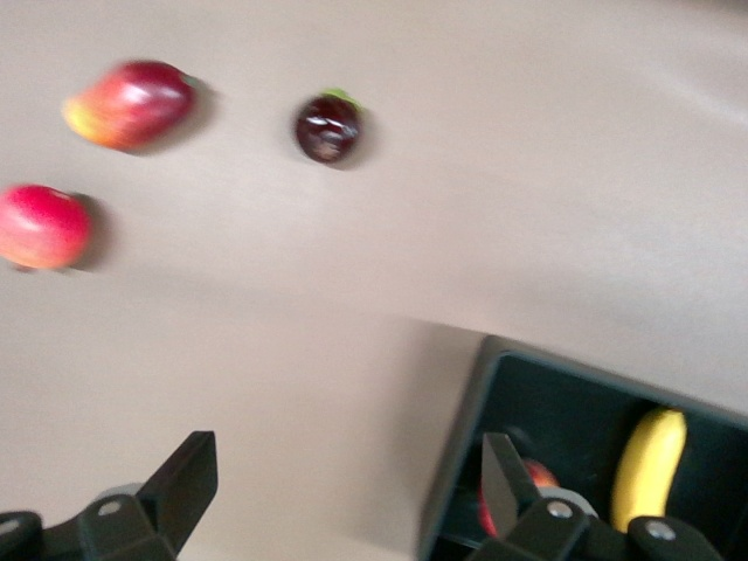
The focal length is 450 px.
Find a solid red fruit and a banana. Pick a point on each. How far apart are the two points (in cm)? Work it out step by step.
Solid red fruit: at (44, 224), depth ≈ 41.1 cm
Banana: at (650, 458), depth ≈ 41.1 cm
Offset across the image ≈ 59.4 cm
Depth offset = 41.1 − 41.1 = 0.0 cm
Total distance = √(offset across the image² + depth offset²) = √(59.4² + 0.0²) = 59.4 cm
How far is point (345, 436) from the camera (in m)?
0.47
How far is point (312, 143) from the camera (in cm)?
39.5
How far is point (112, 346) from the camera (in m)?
0.48
